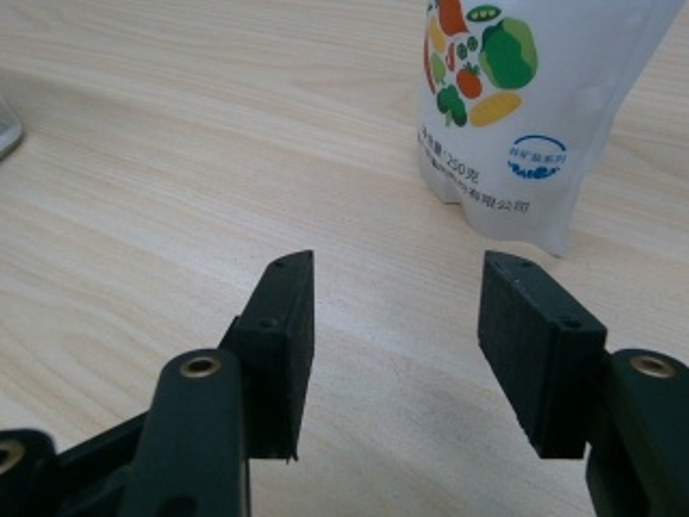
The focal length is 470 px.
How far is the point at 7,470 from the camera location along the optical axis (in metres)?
0.054

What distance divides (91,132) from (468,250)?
0.204m

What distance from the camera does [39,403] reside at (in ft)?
0.502

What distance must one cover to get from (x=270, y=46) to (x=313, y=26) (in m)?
0.036

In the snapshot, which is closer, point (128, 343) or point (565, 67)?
point (565, 67)

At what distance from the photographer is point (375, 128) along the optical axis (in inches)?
9.32

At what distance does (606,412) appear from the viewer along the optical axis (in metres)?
0.068

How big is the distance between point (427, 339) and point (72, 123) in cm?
22.4

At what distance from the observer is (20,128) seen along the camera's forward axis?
0.246 m

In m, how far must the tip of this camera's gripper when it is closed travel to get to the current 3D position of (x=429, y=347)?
0.053

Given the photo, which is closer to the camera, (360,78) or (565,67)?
(565,67)

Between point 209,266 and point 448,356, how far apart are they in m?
0.097

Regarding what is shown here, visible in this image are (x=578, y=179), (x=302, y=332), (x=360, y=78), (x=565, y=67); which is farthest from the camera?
(x=360, y=78)

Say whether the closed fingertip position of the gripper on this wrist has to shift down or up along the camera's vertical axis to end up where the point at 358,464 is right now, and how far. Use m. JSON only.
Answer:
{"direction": "down", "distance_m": 0.053}

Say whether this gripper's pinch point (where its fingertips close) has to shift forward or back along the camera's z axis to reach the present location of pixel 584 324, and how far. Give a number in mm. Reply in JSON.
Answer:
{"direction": "back", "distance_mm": 41}

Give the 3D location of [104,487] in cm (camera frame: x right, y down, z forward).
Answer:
(-3.2, 3.0, 6.2)

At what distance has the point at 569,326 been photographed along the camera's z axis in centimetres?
7.2

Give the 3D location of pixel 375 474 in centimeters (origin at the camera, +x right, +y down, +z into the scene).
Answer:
(0.9, 6.1, 13.2)

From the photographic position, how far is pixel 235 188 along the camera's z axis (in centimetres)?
21.4

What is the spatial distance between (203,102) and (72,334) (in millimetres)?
149

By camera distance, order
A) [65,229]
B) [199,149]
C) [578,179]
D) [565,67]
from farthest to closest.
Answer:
[199,149], [65,229], [578,179], [565,67]

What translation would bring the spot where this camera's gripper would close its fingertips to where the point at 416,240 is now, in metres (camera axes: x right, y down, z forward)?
(0.017, -0.014, 0.075)

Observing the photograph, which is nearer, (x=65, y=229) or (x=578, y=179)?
(x=578, y=179)

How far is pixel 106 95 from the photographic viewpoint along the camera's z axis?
0.894 feet

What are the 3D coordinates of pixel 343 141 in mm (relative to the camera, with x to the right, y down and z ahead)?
(0, -58, 231)

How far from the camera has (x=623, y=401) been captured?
2.42 inches

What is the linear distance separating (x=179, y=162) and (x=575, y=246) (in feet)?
0.596
